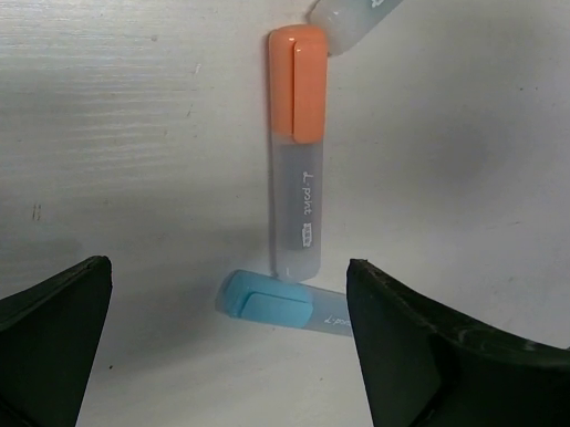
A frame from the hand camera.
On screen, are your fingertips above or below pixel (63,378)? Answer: Above
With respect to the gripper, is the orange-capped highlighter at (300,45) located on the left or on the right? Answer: Right
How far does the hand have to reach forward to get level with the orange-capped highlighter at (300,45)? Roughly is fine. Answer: 3 inches
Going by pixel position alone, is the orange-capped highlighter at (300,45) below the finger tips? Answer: No
